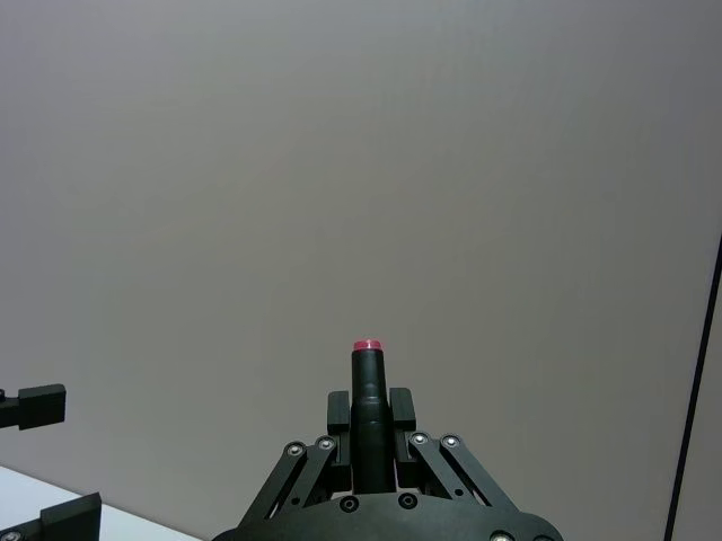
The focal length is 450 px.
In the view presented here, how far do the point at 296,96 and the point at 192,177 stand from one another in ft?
0.381

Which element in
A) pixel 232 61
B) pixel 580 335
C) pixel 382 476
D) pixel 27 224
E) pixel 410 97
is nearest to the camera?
pixel 382 476

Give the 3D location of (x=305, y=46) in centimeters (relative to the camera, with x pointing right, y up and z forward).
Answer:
(-4.2, 18.0, 35.4)

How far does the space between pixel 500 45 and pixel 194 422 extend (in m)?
0.391

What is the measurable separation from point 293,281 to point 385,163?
118mm

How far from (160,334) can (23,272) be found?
176 mm

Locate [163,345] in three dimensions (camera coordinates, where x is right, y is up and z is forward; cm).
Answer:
(-17.7, -6.8, 40.2)

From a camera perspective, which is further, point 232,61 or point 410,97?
point 232,61

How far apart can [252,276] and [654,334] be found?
0.298 metres

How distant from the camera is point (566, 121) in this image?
0.977 feet

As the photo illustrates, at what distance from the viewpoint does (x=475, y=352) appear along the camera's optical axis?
32.2 cm

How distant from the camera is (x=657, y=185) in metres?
0.284

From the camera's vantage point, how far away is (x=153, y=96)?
1.306 feet

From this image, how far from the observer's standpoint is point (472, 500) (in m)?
0.113

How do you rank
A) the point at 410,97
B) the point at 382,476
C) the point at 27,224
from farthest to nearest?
1. the point at 27,224
2. the point at 410,97
3. the point at 382,476

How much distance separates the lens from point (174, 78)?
1.285 feet

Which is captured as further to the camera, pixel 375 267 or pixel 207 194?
pixel 207 194

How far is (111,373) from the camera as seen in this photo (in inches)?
16.48

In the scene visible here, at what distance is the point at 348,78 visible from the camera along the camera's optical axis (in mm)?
344

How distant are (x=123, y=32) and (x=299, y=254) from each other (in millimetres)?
271

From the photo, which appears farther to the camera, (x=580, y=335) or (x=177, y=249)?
(x=177, y=249)

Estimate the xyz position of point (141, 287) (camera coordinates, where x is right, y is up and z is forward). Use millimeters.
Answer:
(-199, -16, 407)

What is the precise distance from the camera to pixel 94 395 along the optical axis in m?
0.425
